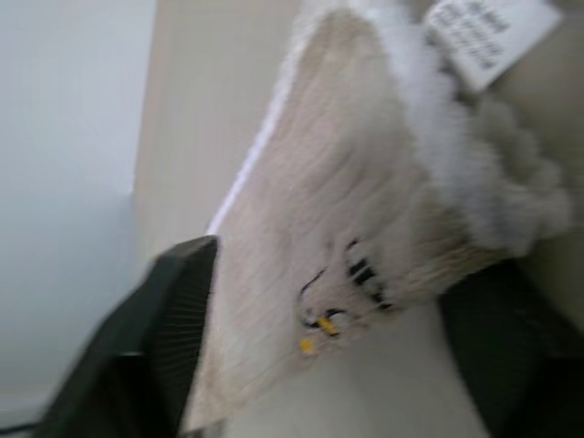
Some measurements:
Prompt: Give the 3D distance separating the white label at x=488, y=37 and the surface at x=529, y=121.
Response: Approximately 2.1 centimetres.

Prompt: how about the surface at x=475, y=216, is it farther than 8.1 centimetres from the camera
Return a boolean.
Response: false

Prompt: Along the viewing direction, how far away is the white label at x=488, y=37?
Response: It's roughly 7.5 centimetres from the lens.

Prompt: quick q: the surface at x=518, y=60 under 3 centimetres from the cam? Return a boolean.
Response: false

Prompt: 10 centimetres — is the surface at x=409, y=122 closer than that to the camera? Return a boolean.
Response: true

Prompt: From this vantage point, how far off is the surface at x=529, y=121?
Response: The depth is 6.9 centimetres.

Prompt: Tell me the distance from the camera to the surface at x=464, y=400.
Response: Around 7.8 centimetres.

